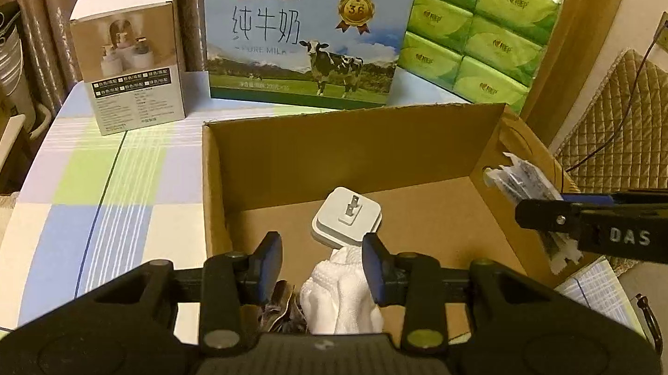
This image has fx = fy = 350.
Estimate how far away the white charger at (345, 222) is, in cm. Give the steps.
Physical size ~ 6.3 cm
Edge pixels: (333, 248), (360, 194)
Apparent size = sqrt((360 - 333)**2 + (248 - 194)**2) = 60 px
Distance from the camera = focal length * physical size / apparent size = 350 * 6.3 / 60 = 36.8 cm
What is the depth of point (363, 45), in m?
0.451
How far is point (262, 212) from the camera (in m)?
0.377
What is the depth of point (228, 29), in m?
0.434
